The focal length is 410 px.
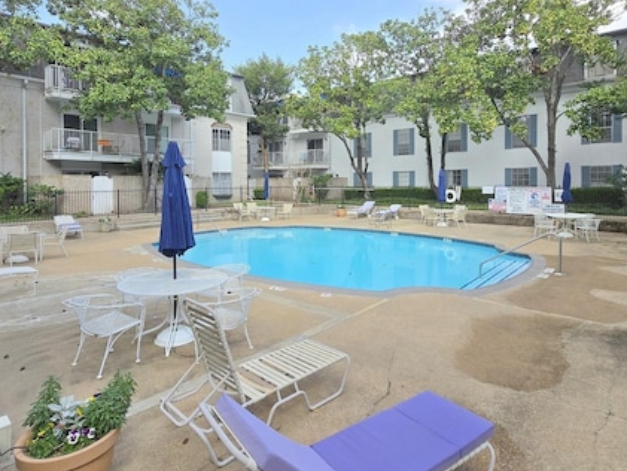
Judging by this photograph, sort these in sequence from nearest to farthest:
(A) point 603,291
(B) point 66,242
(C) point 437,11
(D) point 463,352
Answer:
(D) point 463,352 < (A) point 603,291 < (B) point 66,242 < (C) point 437,11

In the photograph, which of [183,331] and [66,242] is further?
[66,242]

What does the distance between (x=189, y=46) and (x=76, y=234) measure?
416 inches

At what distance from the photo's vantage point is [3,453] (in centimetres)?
271

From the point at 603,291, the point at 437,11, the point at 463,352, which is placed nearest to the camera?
the point at 463,352

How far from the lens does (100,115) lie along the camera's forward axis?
19.3m

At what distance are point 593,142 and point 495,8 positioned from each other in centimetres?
834

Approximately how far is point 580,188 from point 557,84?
5263 mm

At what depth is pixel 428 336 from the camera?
4.99m

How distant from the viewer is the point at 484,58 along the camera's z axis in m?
17.0

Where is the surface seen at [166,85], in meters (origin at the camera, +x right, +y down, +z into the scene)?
(-6.86, -7.04, 18.58)

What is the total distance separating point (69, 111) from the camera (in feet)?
65.4

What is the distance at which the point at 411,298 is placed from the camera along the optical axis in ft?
21.5

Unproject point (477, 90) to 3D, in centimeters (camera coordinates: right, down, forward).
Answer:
(725, -645, 1720)

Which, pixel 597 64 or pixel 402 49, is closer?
pixel 597 64

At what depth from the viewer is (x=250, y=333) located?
523 cm

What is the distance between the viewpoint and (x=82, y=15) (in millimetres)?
17162

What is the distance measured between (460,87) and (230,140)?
15.4 meters

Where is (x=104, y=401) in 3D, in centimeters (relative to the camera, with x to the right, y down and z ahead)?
(-120, 94, 252)

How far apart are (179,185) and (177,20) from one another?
17.6m

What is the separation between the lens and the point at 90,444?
2.39 m

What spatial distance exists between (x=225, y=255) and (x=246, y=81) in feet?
81.8

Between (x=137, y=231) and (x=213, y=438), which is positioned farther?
(x=137, y=231)
